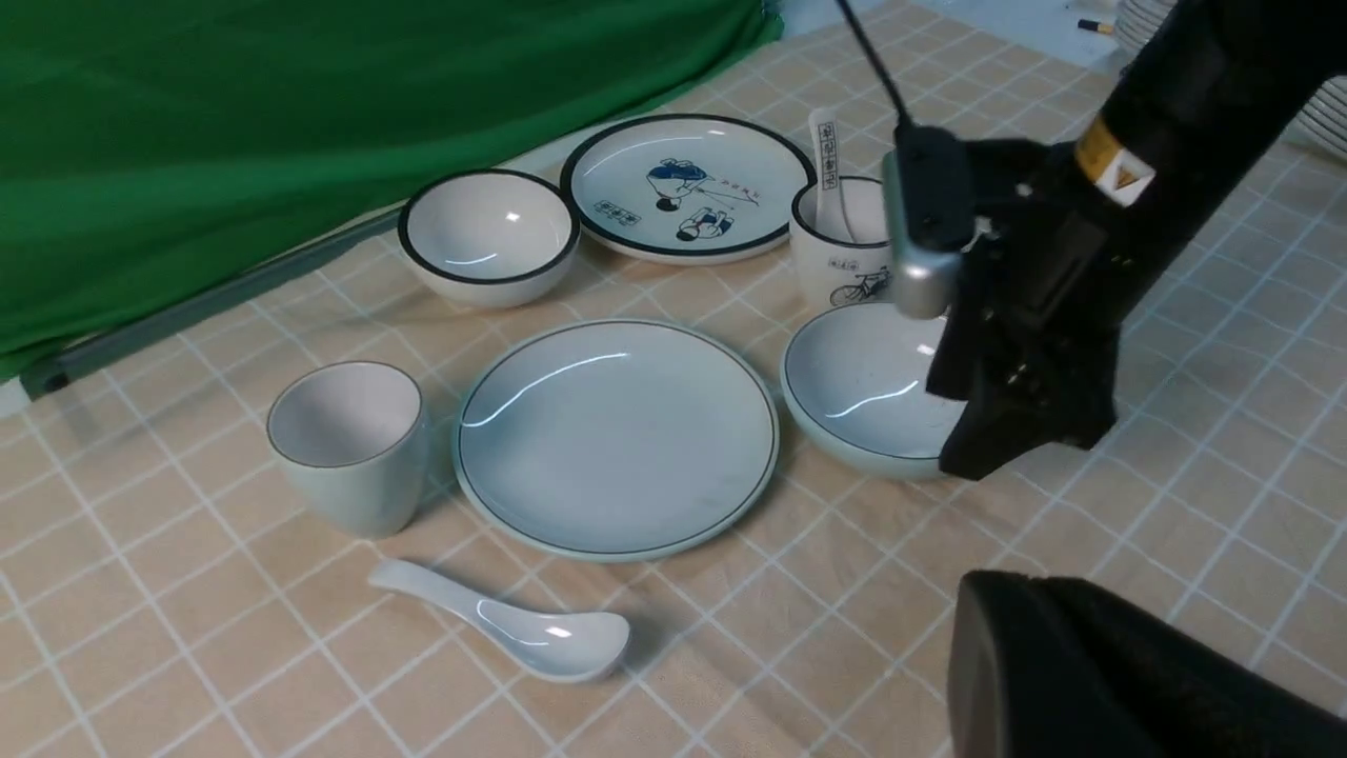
Does the width of the plate @ (619, 430) exceed 9 centimetres? Yes
Along the viewing direction, how far away is the bowl @ (488, 224)? [cm] Measured from the camera, the bowl @ (488, 224) is 63.5 centimetres away.
Would you mind estimating how wide the bowl @ (488, 224) is? [cm] The breadth of the bowl @ (488, 224) is about 11.0 centimetres.
Which one is closer to the lens, the plate @ (619, 430) or the spoon handle @ (400, 577), in this image? Of the plate @ (619, 430) and the spoon handle @ (400, 577), nearest the camera position is the spoon handle.
Using depth, how far is the plate @ (619, 430) from the spoon handle @ (400, 577)? [cm] The plate @ (619, 430) and the spoon handle @ (400, 577) sit about 14.6 centimetres from each other.
